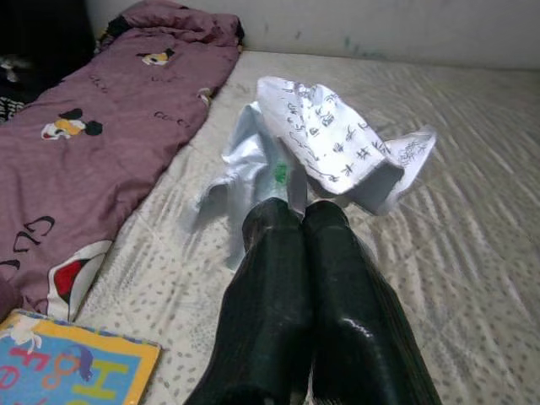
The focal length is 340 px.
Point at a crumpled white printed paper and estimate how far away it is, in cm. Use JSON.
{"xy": [337, 155], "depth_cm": 11.0}
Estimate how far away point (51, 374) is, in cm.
36.8
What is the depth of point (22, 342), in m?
0.387
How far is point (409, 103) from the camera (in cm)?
100.1
